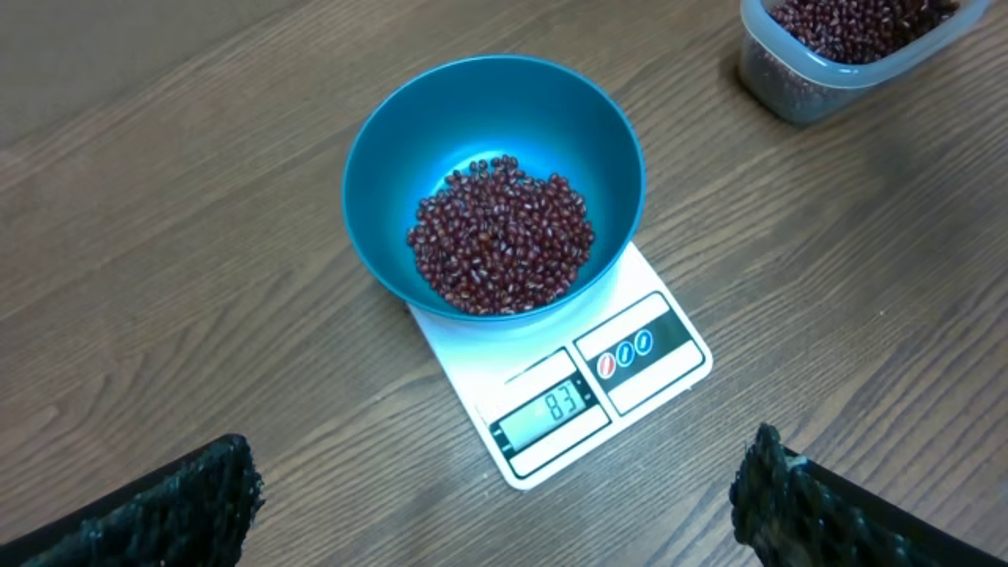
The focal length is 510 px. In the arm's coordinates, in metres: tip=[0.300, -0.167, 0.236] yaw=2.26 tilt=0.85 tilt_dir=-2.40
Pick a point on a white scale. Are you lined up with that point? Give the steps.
White scale: pixel (561, 375)
Where the gripper would land if lowered straight down: (526, 486)
Gap right in the picture: about 0.022 m
Gap up in the picture: about 0.066 m
Picture right, in the arm's axes = (cos(yaw), sin(yaw)) = (cos(2.26), sin(2.26)) = (-0.636, 0.772)
Picture up, in the arm's axes = (-sin(yaw), cos(yaw)) = (-0.772, -0.636)
Move = gap right * picture right + gap up * picture up = 0.022 * (-0.636, 0.772) + 0.066 * (-0.772, -0.636) = (-0.065, -0.025) m
Goal = tip + move = (0.300, -0.167) + (-0.065, -0.025) = (0.235, -0.192) m
Distance to move = sqrt((-0.065)^2 + (-0.025)^2) = 0.070 m
Lined up (within 0.02 m)? 0.070 >= 0.02, so no
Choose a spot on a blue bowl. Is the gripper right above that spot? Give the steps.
Blue bowl: pixel (495, 104)
Where the gripper would land if lowered straight down: (526, 486)
Gap right in the picture: about -0.018 m
Gap up in the picture: about 0.228 m
Picture right, in the arm's axes = (cos(yaw), sin(yaw)) = (cos(2.26), sin(2.26)) = (-0.636, 0.772)
Picture up, in the arm's axes = (-sin(yaw), cos(yaw)) = (-0.772, -0.636)
Move = gap right * picture right + gap up * picture up = -0.018 * (-0.636, 0.772) + 0.228 * (-0.772, -0.636) = (-0.165, -0.159) m
Goal = tip + move = (0.300, -0.167) + (-0.165, -0.159) = (0.135, -0.326) m
Distance to move = sqrt((-0.165)^2 + (-0.159)^2) = 0.229 m
Lined up (within 0.02 m)? 0.229 >= 0.02, so no
